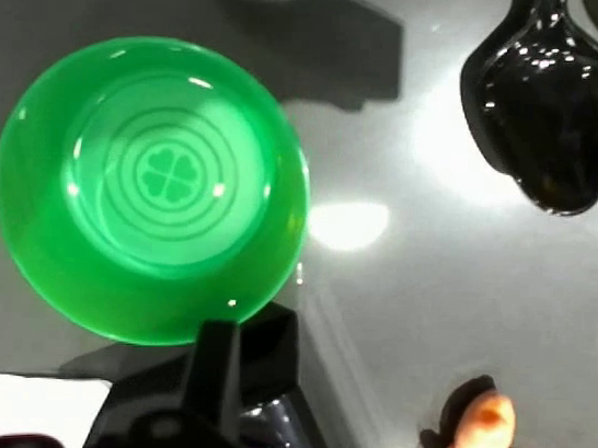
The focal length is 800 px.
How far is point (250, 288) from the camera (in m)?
0.329
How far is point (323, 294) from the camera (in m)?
0.369
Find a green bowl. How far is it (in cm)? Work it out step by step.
Position in the image: (151, 179)
Edges: (151, 37), (151, 344)
Apparent size = 344 - 37 = 307 px
Physical size ≈ 12.1 cm
Distance from the camera = focal length · physical size / apparent size = 800 · 12.1 / 307 = 31.5 cm
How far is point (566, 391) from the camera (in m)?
0.386
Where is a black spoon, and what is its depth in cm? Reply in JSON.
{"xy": [541, 83], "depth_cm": 32.0}
